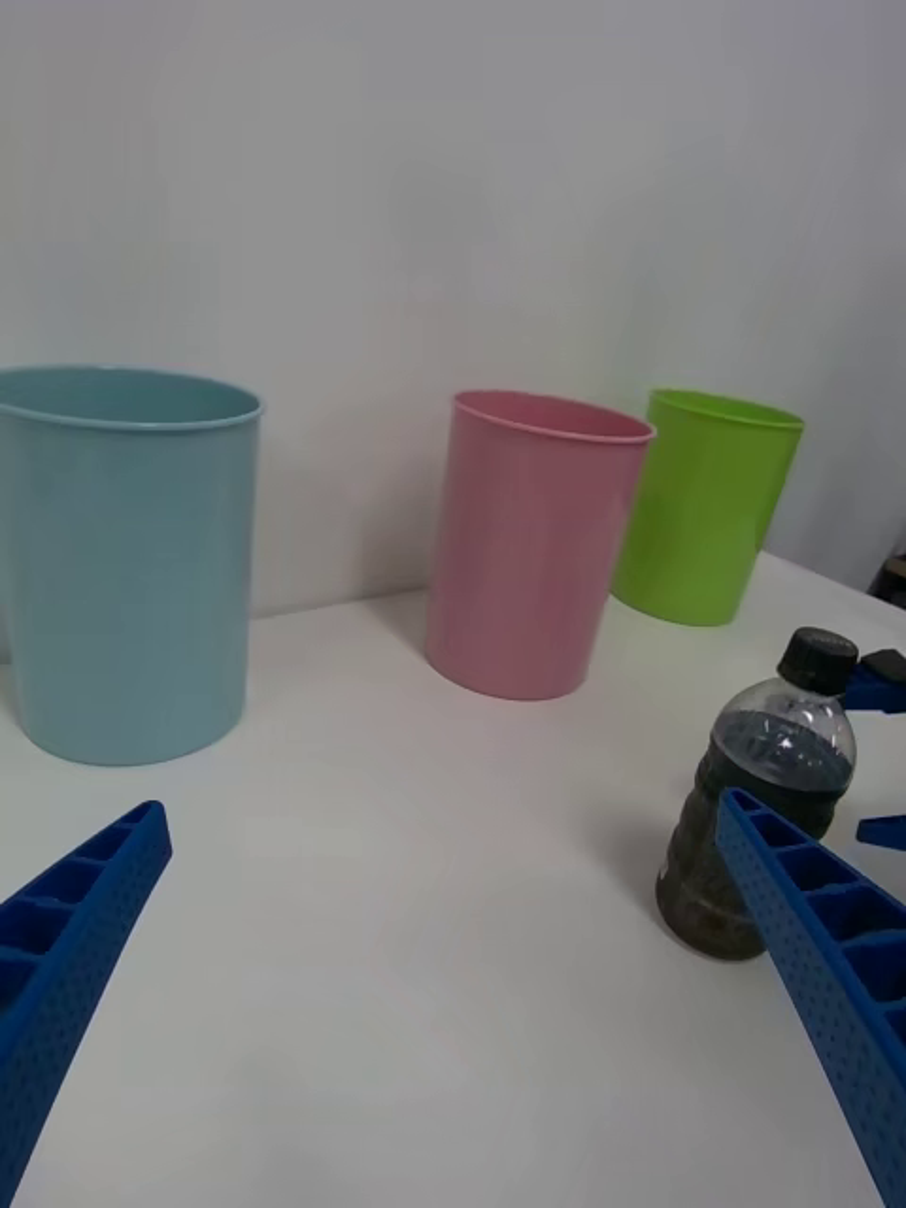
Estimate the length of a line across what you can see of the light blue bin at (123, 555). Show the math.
Physical span ~ 24.6 cm
Opposite edges: (131, 369), (131, 765)
Span in pixels = 765 - 369 = 396 px
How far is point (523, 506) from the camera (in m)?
0.494
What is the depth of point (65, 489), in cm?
36.2
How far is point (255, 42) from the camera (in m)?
0.446
